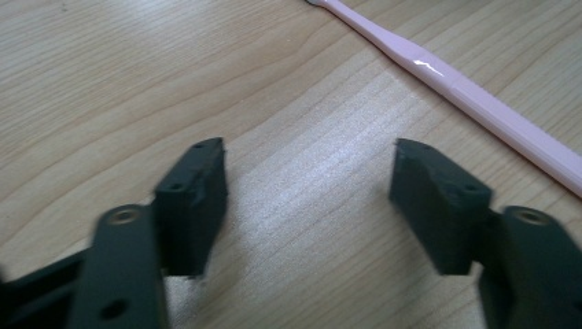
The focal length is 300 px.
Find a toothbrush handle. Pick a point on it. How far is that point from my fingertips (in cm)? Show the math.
Where the fingertips would meet: pixel (304, 151), depth ≈ 10.8 cm
Toothbrush handle: pixel (468, 92), depth ≈ 12.3 cm
Forward = object depth - fingertip depth = 12.3 - 10.8 = 1.5 cm
Right of the fingertips ≈ 6.9 cm
Down from the fingertips ≈ -2.5 cm
Distance = √(forward² + right² + down²) = √(1.5² + 6.9² + (-2.5)²) = 7.5 cm
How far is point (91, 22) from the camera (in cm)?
14.1
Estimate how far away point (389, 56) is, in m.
0.136
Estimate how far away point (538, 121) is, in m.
0.123
